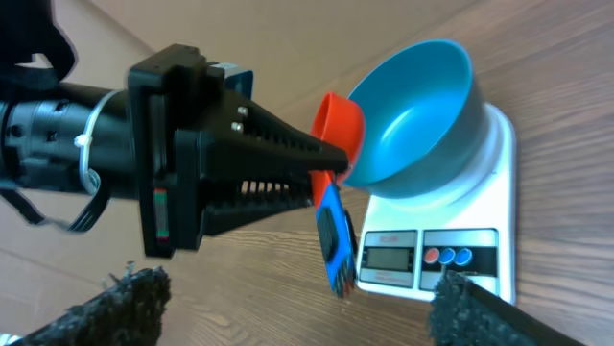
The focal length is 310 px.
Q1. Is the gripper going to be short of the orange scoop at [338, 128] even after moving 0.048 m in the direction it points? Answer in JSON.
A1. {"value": true}

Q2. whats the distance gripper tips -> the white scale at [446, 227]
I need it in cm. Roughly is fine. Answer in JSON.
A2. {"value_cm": 23}

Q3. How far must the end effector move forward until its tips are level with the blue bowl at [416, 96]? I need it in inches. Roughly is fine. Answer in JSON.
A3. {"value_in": 12}

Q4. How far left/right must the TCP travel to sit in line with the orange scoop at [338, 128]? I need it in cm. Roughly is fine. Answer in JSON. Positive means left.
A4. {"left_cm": -2}

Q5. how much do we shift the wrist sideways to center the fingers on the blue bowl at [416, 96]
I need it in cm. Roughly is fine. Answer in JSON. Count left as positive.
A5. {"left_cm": -13}

